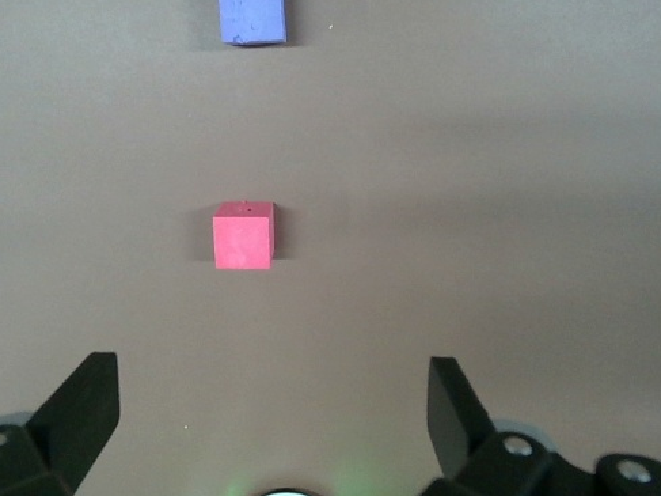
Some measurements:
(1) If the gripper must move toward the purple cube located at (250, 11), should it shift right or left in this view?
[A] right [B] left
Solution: B
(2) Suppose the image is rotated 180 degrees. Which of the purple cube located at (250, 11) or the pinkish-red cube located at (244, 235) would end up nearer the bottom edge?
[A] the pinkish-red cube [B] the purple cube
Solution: B
